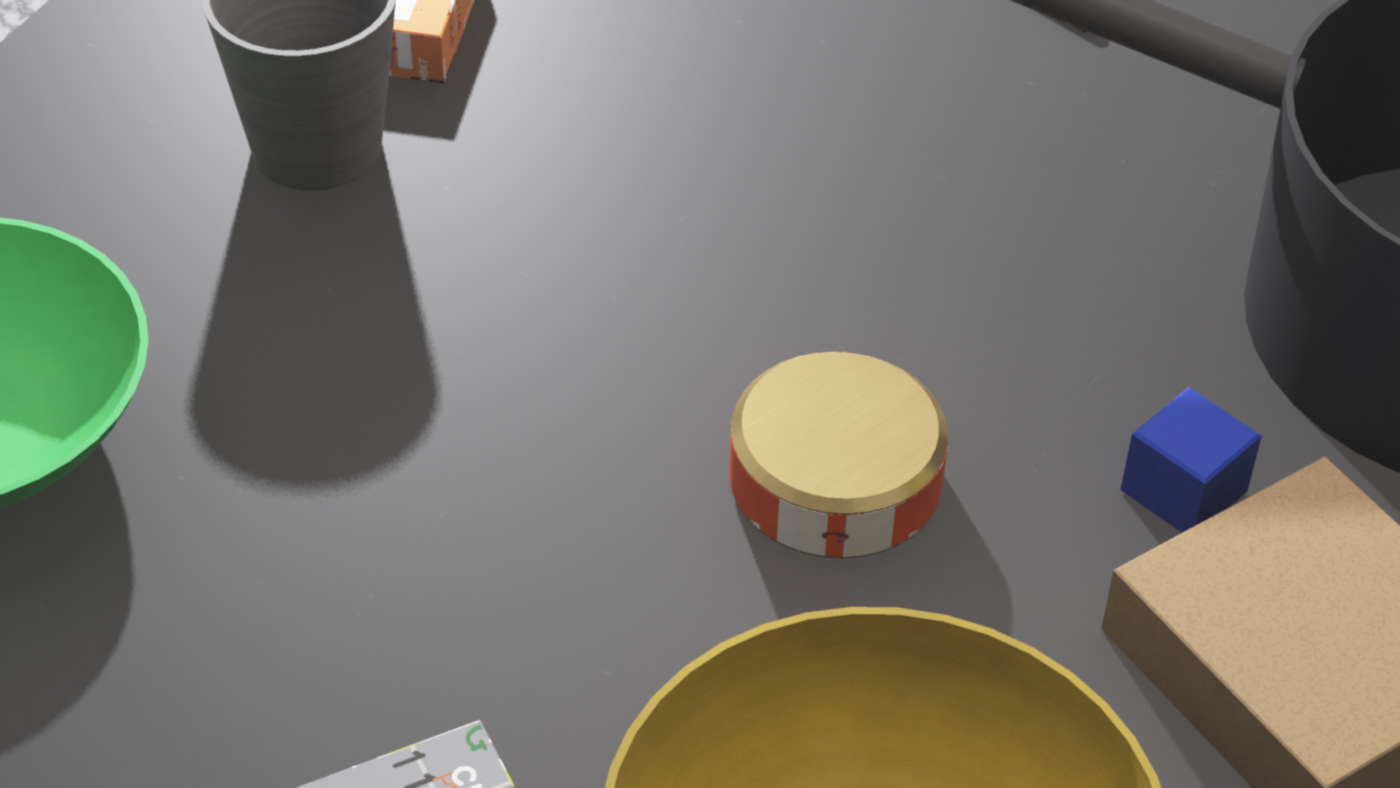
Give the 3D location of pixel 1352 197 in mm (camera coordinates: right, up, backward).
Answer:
(288, 87, -1196)

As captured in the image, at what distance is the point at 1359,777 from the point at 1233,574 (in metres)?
0.09

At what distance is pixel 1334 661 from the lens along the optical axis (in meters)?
0.98

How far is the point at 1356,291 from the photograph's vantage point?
1047 mm

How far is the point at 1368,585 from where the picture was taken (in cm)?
100.4

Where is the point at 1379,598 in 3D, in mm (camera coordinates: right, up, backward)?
(251, -76, -999)

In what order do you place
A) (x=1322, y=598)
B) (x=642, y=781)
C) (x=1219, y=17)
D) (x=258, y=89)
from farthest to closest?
(x=1219, y=17), (x=258, y=89), (x=1322, y=598), (x=642, y=781)

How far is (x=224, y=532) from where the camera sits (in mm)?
1058

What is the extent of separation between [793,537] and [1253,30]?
0.40 meters

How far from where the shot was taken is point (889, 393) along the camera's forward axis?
3.502ft

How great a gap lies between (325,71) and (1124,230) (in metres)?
0.35

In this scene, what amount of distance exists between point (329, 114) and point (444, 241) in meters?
0.07

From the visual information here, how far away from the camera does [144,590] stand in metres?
1.04

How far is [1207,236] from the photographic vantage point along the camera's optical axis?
118.3 cm

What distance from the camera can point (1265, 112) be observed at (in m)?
1.24

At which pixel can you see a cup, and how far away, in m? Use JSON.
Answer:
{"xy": [307, 93], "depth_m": 1.139}

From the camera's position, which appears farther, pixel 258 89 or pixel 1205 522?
pixel 258 89

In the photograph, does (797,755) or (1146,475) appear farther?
(1146,475)
